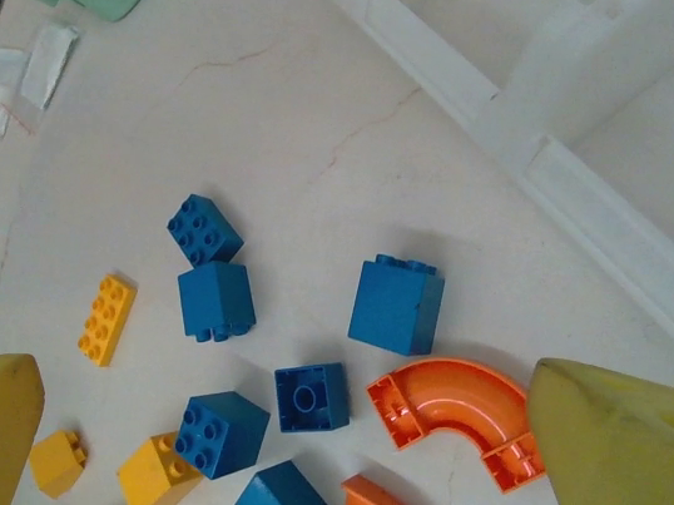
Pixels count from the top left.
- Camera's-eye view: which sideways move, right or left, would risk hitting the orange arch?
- Right.
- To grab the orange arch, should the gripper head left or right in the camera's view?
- Right.
